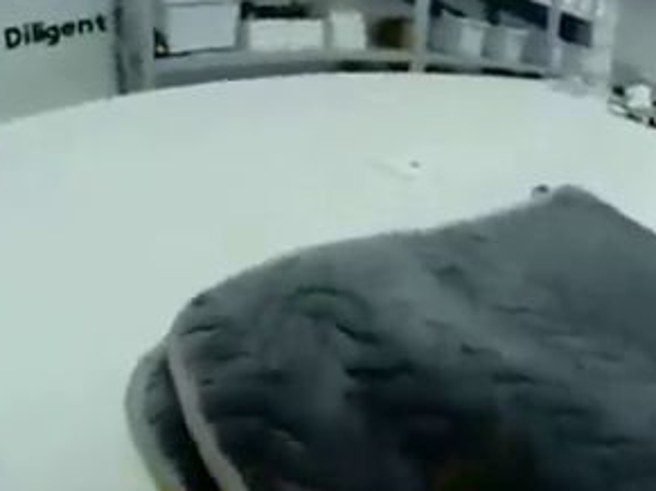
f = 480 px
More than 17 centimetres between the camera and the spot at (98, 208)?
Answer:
Yep
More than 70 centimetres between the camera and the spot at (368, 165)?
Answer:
Nope
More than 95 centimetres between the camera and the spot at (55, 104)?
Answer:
Yep
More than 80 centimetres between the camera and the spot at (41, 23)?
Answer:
Yep
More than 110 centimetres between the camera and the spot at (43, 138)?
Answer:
Nope
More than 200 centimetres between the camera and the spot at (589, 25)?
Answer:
Yep
